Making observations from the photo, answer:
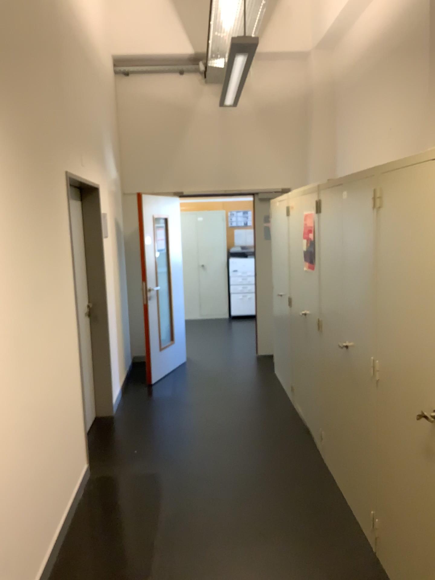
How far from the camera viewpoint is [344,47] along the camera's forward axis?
495 centimetres

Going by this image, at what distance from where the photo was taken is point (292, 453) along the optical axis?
3480mm

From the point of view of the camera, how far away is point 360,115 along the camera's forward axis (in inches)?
182

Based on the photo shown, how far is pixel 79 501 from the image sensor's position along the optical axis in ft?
9.76

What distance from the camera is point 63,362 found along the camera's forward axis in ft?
9.04

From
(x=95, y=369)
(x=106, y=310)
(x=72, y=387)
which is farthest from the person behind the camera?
(x=106, y=310)

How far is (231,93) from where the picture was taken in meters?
3.92

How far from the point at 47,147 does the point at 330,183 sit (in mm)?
1620

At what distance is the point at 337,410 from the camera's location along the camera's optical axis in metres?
2.96

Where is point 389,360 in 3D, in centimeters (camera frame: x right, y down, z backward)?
(75, 33, -210)

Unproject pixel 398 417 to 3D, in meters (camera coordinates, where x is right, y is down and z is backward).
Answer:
(0.76, 0.56, -2.03)

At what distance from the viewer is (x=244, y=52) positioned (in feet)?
11.8

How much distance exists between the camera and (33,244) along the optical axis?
233cm

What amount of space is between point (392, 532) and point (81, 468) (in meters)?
1.91

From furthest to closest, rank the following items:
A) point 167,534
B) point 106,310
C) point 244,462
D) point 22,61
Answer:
point 106,310
point 244,462
point 167,534
point 22,61

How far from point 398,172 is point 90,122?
2.76 meters

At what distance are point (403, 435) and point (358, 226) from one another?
1.01 m

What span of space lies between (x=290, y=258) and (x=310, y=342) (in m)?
0.87

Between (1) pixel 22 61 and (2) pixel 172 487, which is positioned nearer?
(1) pixel 22 61

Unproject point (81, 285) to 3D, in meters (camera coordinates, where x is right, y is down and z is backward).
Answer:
(-1.06, 0.01, -3.83)

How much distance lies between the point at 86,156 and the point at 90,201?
0.56 meters

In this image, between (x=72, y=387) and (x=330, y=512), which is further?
(x=72, y=387)

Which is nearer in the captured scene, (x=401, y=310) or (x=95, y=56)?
(x=401, y=310)
